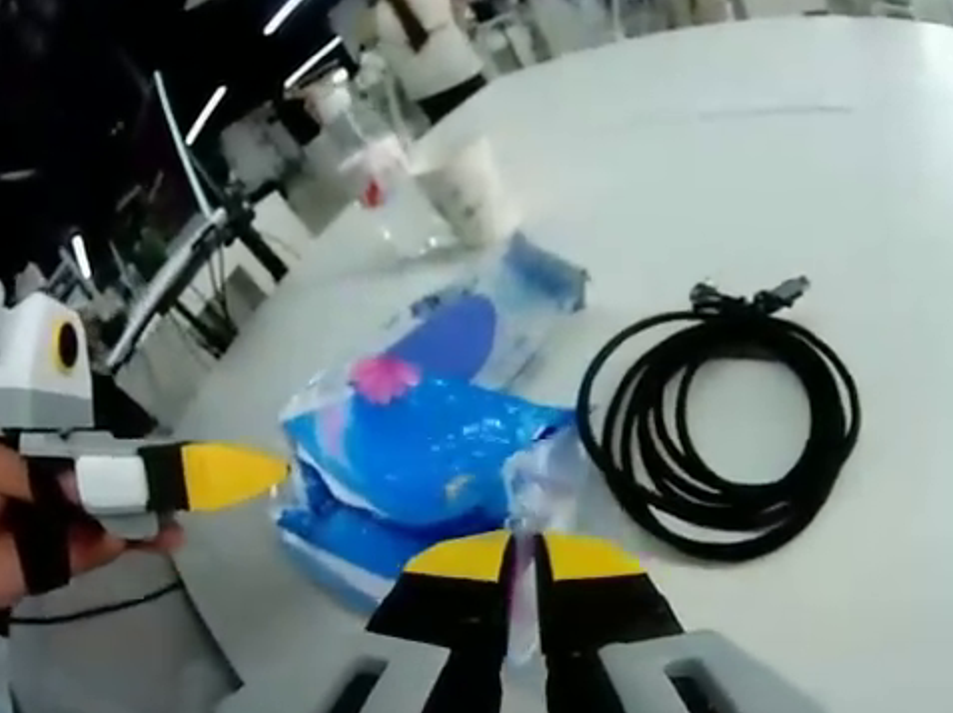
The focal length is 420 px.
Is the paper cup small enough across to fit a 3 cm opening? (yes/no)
no

